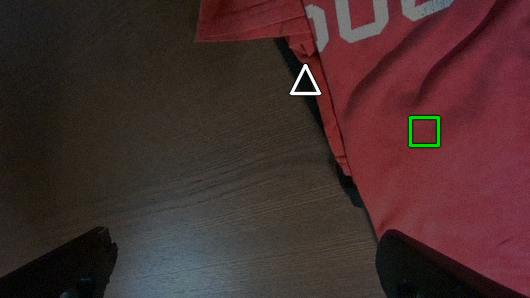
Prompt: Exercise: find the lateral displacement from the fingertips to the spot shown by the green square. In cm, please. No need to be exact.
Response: right 11 cm

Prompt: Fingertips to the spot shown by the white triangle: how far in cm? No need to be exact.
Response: approximately 15 cm

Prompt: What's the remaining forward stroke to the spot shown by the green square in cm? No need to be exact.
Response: approximately 9 cm

